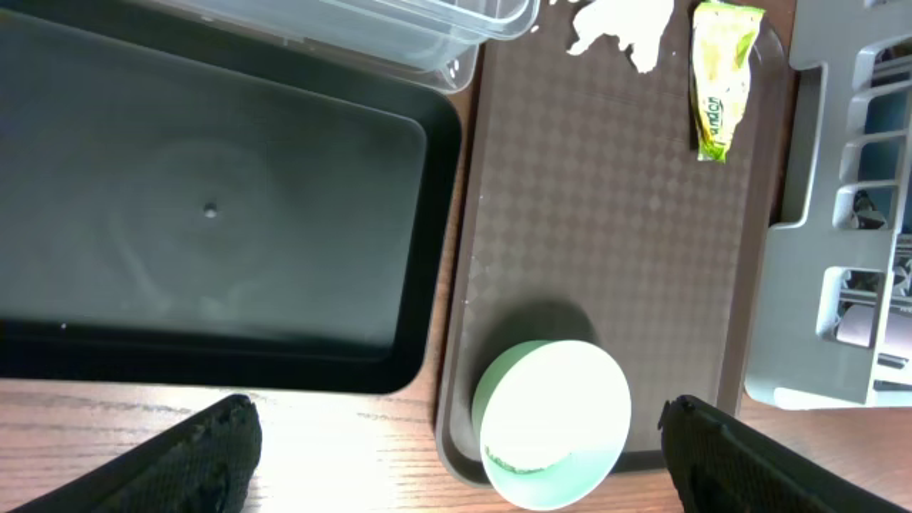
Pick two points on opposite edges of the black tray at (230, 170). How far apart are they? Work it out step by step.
Actual size ≈ 19.3 cm
Edges: (216, 384), (231, 35)
Size in the image = sqrt((231 - 216)^2 + (384 - 35)^2) = 349 px
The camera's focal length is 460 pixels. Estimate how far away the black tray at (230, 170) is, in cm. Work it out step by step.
Distance = focal length * actual size / size in the image = 460 * 19.3 / 349 = 25.4 cm
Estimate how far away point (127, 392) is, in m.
0.263
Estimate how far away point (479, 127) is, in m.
0.327
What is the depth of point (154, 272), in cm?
26.3
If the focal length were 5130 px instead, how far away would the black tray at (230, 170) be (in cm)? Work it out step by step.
Distance = focal length * actual size / size in the image = 5130 * 19.3 / 349 = 283.7 cm
